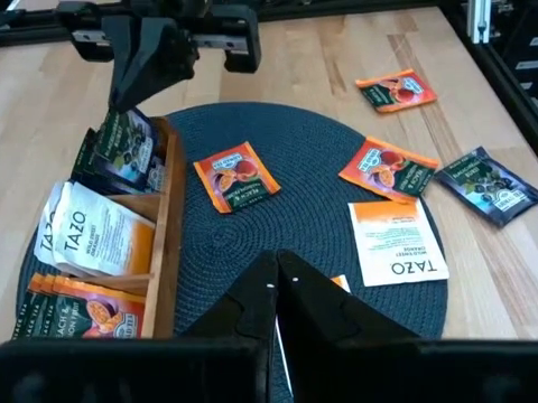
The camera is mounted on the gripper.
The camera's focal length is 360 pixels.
### Scanning the photo from left to right, which object comes up first: the dark green sachet at (122, 147) or the white-and-orange sachet at (396, 240)?
The dark green sachet

### To pass between the white sachet at (92, 228) and the white-and-orange sachet at (396, 240) without going around either, which side of the white sachet at (92, 228) should the fingers skim past, left or right?
Right

### Someone directly behind the camera, looking where it looks, wants to face the dark green sachet at (122, 147). Should they turn left or right?
Left

